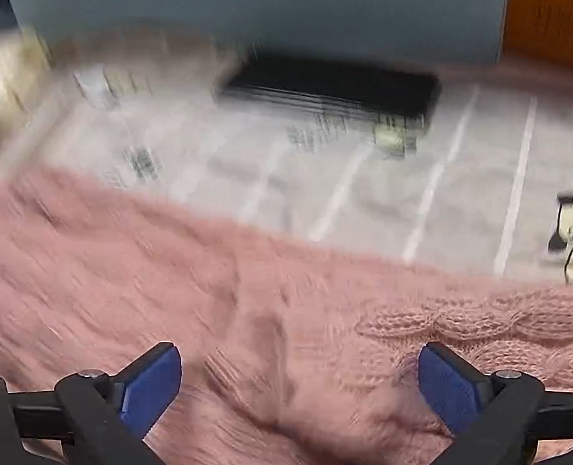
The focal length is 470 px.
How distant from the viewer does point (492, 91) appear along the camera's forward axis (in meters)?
0.350

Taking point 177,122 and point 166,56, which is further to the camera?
point 166,56

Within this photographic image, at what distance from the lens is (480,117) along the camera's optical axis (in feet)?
1.073

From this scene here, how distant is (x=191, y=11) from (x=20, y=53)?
15.8 centimetres

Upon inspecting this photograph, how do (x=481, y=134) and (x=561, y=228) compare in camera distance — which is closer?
(x=561, y=228)

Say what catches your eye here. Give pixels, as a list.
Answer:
- sweater [185, 296]

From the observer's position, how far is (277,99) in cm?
34.1

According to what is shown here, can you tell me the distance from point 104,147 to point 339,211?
0.156m

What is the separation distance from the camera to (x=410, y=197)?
0.876 ft

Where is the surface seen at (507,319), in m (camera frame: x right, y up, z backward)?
(0.076, -0.030, -0.149)

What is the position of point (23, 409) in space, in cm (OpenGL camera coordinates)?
(-5.3, -3.5, -8.0)

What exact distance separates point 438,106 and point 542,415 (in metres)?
0.295

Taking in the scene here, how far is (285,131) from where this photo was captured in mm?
321

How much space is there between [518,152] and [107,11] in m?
0.367

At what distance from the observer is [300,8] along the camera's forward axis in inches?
14.08

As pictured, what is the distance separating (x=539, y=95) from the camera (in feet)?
1.133

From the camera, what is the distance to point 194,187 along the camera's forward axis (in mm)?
280

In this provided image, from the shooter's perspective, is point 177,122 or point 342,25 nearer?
point 177,122
